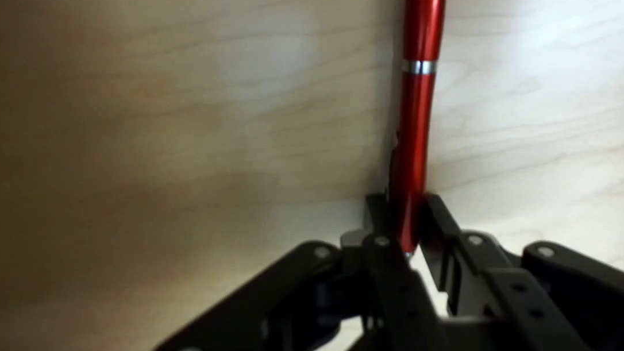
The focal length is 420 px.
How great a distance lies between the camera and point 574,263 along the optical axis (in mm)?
112

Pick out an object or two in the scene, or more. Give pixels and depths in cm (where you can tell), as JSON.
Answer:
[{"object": "silver band", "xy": [419, 68]}, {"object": "pen", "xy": [419, 101], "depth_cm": 14.5}]

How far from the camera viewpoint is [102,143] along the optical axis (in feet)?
0.536

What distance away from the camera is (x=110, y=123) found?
160mm

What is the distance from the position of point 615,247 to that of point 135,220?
20.4 centimetres

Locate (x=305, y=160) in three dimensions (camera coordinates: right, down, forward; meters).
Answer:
(-0.002, -0.006, 0.165)

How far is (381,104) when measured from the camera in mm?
156

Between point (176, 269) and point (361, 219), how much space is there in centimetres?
8.3

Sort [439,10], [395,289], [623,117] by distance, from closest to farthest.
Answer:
[395,289], [439,10], [623,117]

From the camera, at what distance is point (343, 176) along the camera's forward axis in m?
0.167

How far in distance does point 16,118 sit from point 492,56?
175 mm

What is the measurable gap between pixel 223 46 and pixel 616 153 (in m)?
0.155

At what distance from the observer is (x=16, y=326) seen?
7.87 inches

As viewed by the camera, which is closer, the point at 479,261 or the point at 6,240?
the point at 479,261

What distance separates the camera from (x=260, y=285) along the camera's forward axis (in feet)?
0.346

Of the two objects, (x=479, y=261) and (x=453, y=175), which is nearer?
(x=479, y=261)

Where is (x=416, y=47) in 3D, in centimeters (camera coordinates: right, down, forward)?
(3.5, -4.2, 13.9)

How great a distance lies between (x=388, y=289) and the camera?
96 mm
